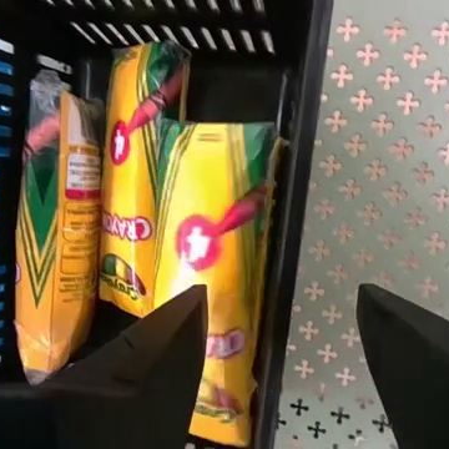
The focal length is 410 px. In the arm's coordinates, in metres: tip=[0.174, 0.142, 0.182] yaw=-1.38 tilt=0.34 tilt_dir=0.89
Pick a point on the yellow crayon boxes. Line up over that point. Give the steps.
Yellow crayon boxes: pixel (201, 250)
Where the gripper would land: (285, 298)
Error right in the image ≈ -0.023 m
Error up in the image ≈ 0.013 m
Image right, in the arm's axes = (cos(yaw), sin(yaw)) = (cos(-1.38), sin(-1.38)) = (0.190, -0.982)
Image up, in the arm's axes = (-sin(yaw), cos(yaw)) = (0.982, 0.190)
Move = error right × image right + error up × image up = -0.023 × (0.190, -0.982) + 0.013 × (0.982, 0.190) = (0.008, 0.025) m
Goal = tip + move = (0.174, 0.142) + (0.008, 0.025) = (0.182, 0.167) m
Length of the move = √(0.008² + 0.025²) = 0.026 m
Already lined up (within 0.02 m)? 0.026 ≥ 0.02, so no
